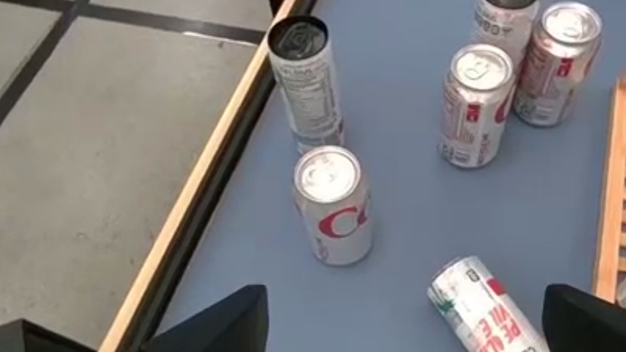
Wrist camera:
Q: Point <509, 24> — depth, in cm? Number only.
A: 45.6
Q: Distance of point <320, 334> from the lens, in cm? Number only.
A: 47.3
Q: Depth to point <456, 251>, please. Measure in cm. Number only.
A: 51.2
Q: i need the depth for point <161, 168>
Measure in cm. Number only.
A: 157.7
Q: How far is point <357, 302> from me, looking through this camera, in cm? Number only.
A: 48.8
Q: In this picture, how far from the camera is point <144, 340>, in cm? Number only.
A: 47.6
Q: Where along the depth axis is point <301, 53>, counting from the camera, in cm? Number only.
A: 44.7
